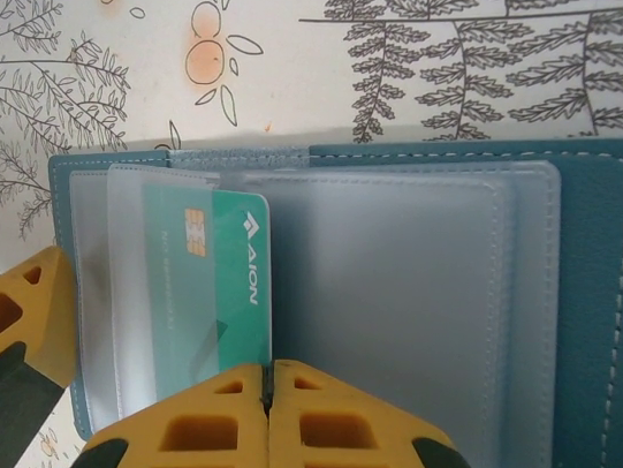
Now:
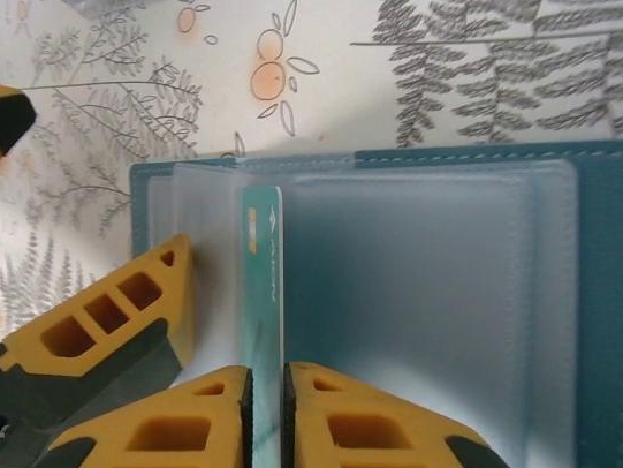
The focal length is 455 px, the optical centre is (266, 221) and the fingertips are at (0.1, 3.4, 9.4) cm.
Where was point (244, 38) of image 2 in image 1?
[176, 12]
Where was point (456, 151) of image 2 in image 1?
[424, 148]
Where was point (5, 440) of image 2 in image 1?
out of view
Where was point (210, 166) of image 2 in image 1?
[142, 160]
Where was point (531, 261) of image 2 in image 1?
[510, 273]
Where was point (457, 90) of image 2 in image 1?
[421, 75]
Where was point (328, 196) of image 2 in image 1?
[279, 196]
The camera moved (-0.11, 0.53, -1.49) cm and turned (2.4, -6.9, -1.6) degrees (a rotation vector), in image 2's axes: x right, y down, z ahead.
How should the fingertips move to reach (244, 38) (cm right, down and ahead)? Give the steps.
In image 1: (176, 12)
Lens distortion: small
Without the rotation = (176, 12) rotated by (-2.4, 6.9, 1.6) degrees = (238, 36)
Parallax in x = 238 - 244 = -6 px, too small to triangulate
Estimated depth ≈ 13.6 cm
Right of the camera = (x - centre x) × depth / focal length = (244 - 266) × 13.6 / 455 = -0.7 cm
Down from the camera = (y - centre y) × depth / focal length = (38 - 221) × 13.6 / 455 = -5.5 cm
From the fingertips = (right, down, depth) - fingertips = (-0.7, -5.5, 13.6) - (0.1, 3.4, 9.4) = (-0.8, -8.9, 4.2) cm
Would the fingertips close on that exact spot? no
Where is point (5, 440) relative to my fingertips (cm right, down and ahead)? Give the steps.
In image 1: out of view, so can't triangulate
Estimated depth ≈ 9.6 cm
Right of the camera = (x - centre x) × depth / focal length = (5 - 266) × 9.6 / 455 = -5.5 cm
Down from the camera = (y - centre y) × depth / focal length = (440 - 221) × 9.6 / 455 = 4.6 cm
From the fingertips = (right, down, depth) - fingertips = (-5.5, 4.6, 9.6) - (0.1, 3.4, 9.4) = (-5.6, 1.2, 0.2) cm
Would the fingertips close on that exact spot? no
